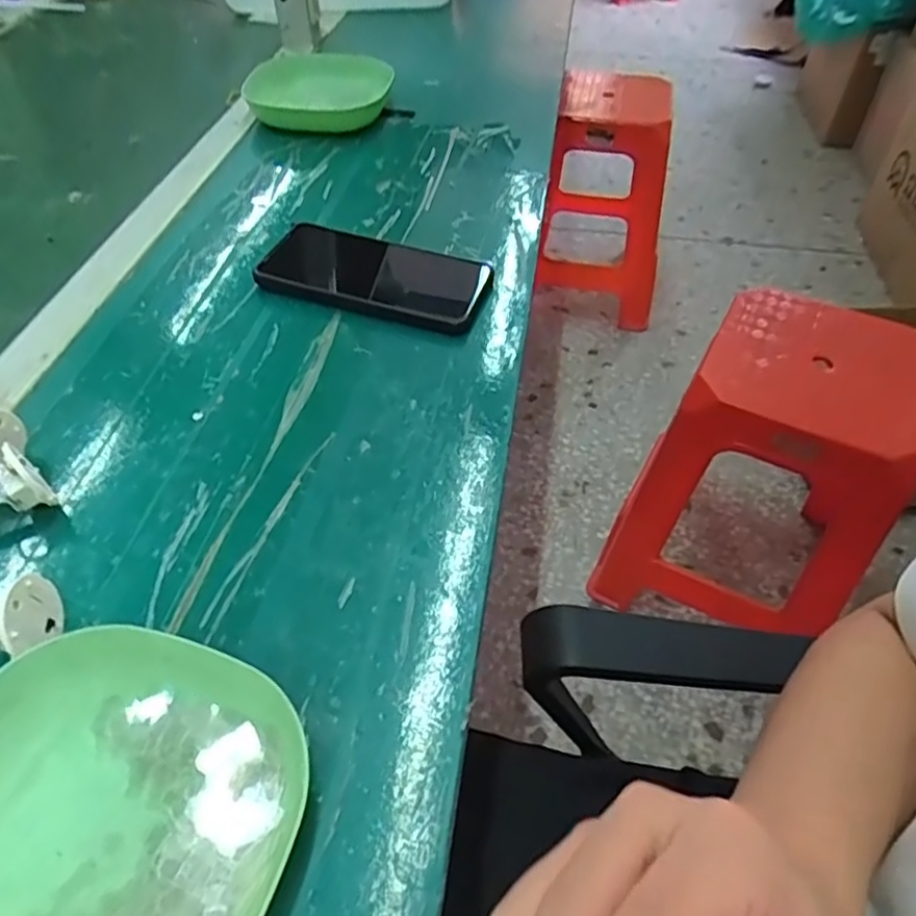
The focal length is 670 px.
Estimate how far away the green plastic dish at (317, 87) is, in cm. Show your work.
Endpoints: (241, 90), (389, 94)
Actual span ~ 14.5 cm
Span in pixels = sqrt((389 - 241)**2 + (94 - 90)**2) = 148 px
Depth = focal length * actual span / span in pixels = 670 * 14.5 / 148 = 65.6 cm
